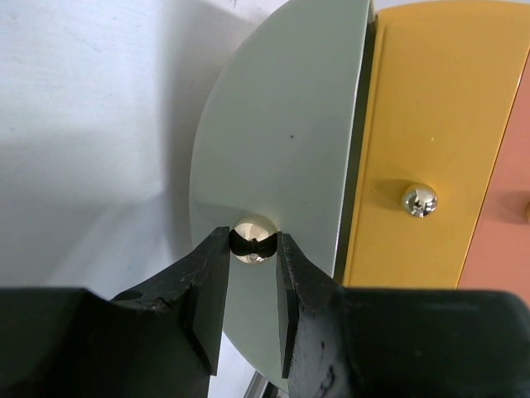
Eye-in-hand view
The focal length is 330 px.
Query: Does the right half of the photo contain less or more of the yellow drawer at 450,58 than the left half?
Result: More.
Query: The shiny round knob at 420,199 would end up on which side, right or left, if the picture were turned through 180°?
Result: Left.
